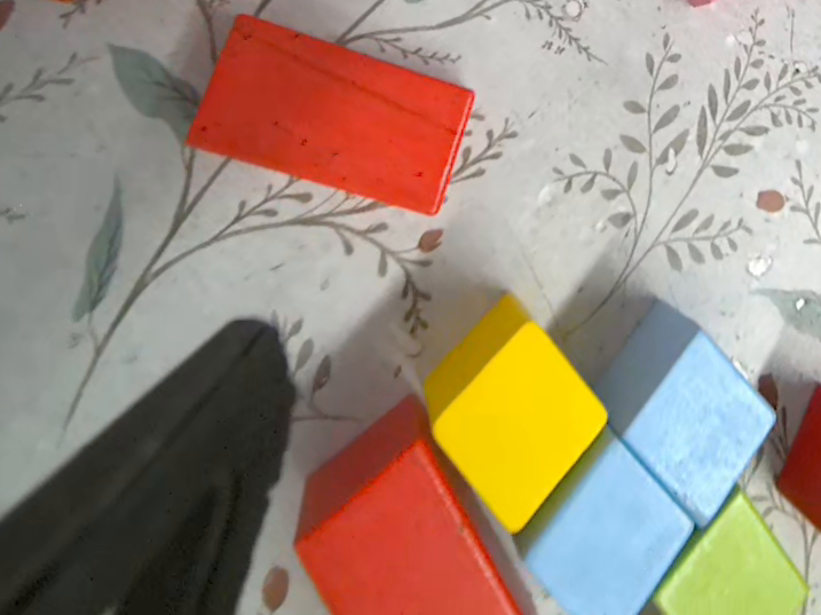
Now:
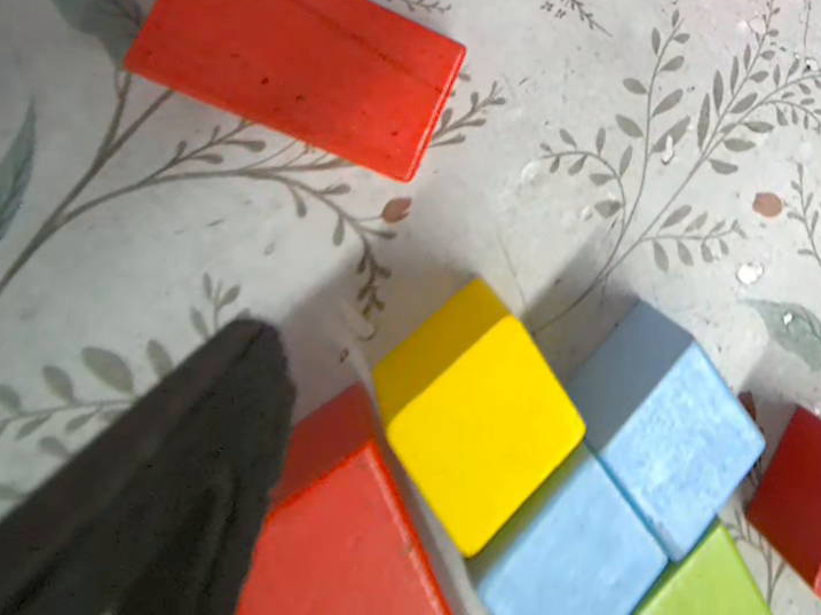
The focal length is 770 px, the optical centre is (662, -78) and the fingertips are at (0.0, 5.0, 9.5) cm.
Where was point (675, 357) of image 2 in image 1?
[683, 347]
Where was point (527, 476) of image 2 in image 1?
[560, 461]
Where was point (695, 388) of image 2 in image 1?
[705, 373]
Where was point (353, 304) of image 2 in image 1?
[401, 326]
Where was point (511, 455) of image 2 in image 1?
[543, 443]
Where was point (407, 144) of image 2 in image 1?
[431, 182]
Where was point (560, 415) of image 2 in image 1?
[584, 405]
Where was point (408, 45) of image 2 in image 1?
[423, 96]
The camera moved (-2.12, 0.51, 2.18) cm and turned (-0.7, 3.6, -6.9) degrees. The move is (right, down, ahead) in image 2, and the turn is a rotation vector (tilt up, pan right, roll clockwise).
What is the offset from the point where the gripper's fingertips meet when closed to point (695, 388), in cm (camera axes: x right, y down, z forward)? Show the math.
Match in image 1: (705, 373)
Lens distortion: small
With the camera's turn undone = (705, 373) rotated by (0.7, -3.6, 6.9) degrees = (603, 360)
Shift in x = 603 - 695 = -92 px
Pixels from centre = 603 - 662 = -59 px
Depth = (focal length * move right - pixels from centre * move ahead) / shift = (770 * (-2.12) - (-59) * 2.18) / (-92) = (-1632.4 - (-128.62)) / (-92) = -1503.78 / (-92) = 16.3 cm
Right of the camera ~ 0.7 cm
Down from the camera ~ 9.3 cm
Offset = (right, down, depth) - fingertips = (0.7, 9.3, 16.3) - (0.0, 5.0, 9.5) = (0.7, 4.3, 6.8) cm
Between the fingers? no
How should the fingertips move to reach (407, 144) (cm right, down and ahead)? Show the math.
Match in image 1: (431, 182)
Lens distortion: small
With the camera's turn undone = (431, 182) rotated by (0.7, -3.6, 6.9) degrees = (348, 144)
Shift in x = 348 - 407 = -59 px
Pixels from centre = 348 - 662 = -314 px
Depth = (focal length * move right - pixels from centre * move ahead) / shift = (770 * (-2.12) - (-314) * 2.18) / (-59) = (-1632.4 - (-684.52)) / (-59) = -947.88 / (-59) = 16.1 cm
Right of the camera ~ -5.3 cm
Down from the camera ~ 4.3 cm
Offset = (right, down, depth) - fingertips = (-5.3, 4.3, 16.1) - (0.0, 5.0, 9.5) = (-5.3, -0.7, 6.6) cm
Between the fingers? no
